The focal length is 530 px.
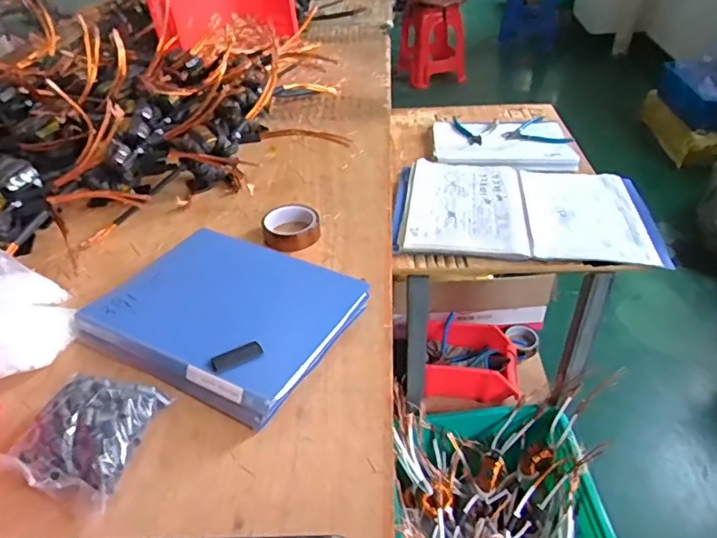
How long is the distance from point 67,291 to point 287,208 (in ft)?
1.117

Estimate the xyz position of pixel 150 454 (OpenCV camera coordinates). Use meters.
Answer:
(-0.221, 0.198, 0.579)

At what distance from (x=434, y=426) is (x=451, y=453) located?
7.8 cm

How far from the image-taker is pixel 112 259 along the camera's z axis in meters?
0.857

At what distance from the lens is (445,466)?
3.934 ft

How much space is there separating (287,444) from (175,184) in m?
0.616

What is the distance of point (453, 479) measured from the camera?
1.184 m

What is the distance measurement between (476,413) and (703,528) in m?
0.637

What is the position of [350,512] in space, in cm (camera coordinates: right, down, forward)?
(-0.8, 24.1, 52.9)

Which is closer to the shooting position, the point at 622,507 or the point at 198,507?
the point at 198,507

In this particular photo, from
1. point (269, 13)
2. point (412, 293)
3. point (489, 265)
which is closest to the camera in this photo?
point (489, 265)

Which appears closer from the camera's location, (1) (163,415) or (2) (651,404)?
(1) (163,415)

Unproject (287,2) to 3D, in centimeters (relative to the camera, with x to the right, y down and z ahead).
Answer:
(-20.7, -78.7, 158.5)

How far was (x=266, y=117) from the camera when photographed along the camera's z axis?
1246mm

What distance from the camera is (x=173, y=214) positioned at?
93.8cm

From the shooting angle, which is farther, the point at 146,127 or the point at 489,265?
the point at 146,127

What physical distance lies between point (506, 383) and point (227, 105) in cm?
84.7

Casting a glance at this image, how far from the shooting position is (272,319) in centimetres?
69.3

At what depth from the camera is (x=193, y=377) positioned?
626 mm

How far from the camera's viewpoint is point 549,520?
3.481ft

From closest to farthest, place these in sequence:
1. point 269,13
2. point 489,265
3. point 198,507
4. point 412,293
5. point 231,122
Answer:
point 198,507
point 489,265
point 412,293
point 231,122
point 269,13

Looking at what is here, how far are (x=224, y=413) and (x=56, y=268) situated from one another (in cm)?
41.3

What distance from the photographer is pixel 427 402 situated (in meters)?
1.181
